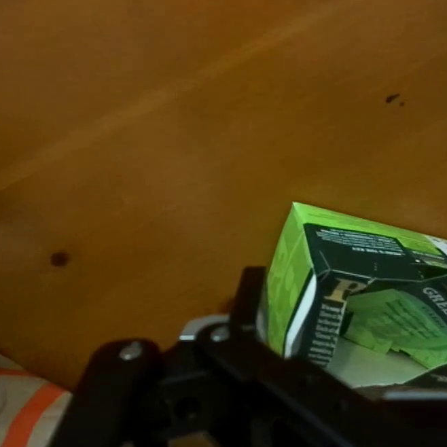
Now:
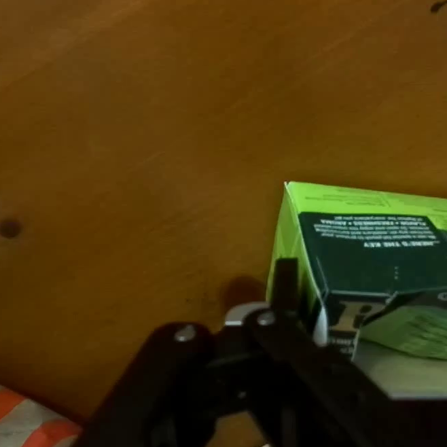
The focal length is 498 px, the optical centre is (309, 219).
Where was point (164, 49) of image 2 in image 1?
[185, 129]
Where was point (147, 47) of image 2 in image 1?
[172, 127]
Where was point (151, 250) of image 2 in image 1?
[168, 276]
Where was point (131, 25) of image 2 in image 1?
[161, 112]
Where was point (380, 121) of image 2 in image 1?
[348, 180]
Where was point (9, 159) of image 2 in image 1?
[64, 207]
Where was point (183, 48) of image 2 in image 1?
[199, 128]
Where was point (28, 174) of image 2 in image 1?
[77, 218]
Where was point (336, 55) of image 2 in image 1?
[314, 133]
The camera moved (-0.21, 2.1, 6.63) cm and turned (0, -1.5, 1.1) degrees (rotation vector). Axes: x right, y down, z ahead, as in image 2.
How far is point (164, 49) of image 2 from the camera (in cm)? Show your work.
Match in image 1: (185, 129)
Lens distortion: small
Without the rotation = (185, 129) rotated by (0, 1.5, -1.1) degrees = (197, 132)
Disparity in y = 132 - 49 = 83 px
Pixels from centre = 132 - 219 = -87 px
Depth = (focal length * move down - pixels from centre * move ahead) / disparity = (498 * 2.1 - (-87) * 6.63) / 83 = (1045.8 - (-576.81)) / 83 = 1622.61 / 83 = 19.5 cm
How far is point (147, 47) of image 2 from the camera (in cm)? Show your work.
Match in image 1: (172, 127)
Lens distortion: small
Without the rotation = (172, 127) rotated by (0, 1.5, -1.1) degrees = (184, 130)
Disparity in y = 130 - 47 = 83 px
Pixels from centre = 130 - 219 = -89 px
Depth = (focal length * move down - pixels from centre * move ahead) / disparity = (498 * 2.1 - (-89) * 6.63) / 83 = (1045.8 - (-590.07)) / 83 = 1635.87 / 83 = 19.7 cm
